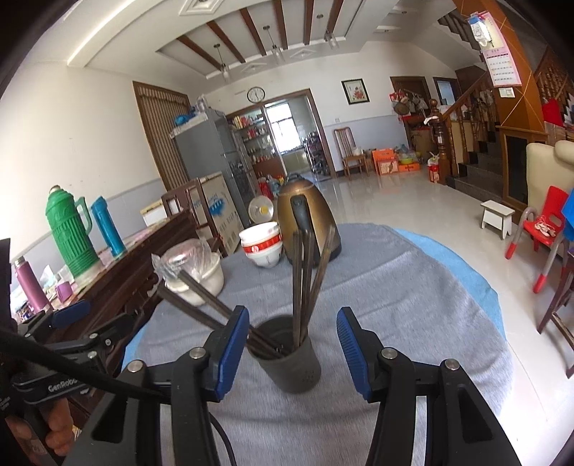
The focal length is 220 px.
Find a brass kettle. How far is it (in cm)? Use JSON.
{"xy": [304, 209], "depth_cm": 45.8}
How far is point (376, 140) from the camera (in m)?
4.047
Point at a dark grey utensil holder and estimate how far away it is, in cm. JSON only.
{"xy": [296, 372], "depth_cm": 25.0}
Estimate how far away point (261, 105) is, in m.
3.802
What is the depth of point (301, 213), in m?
0.457
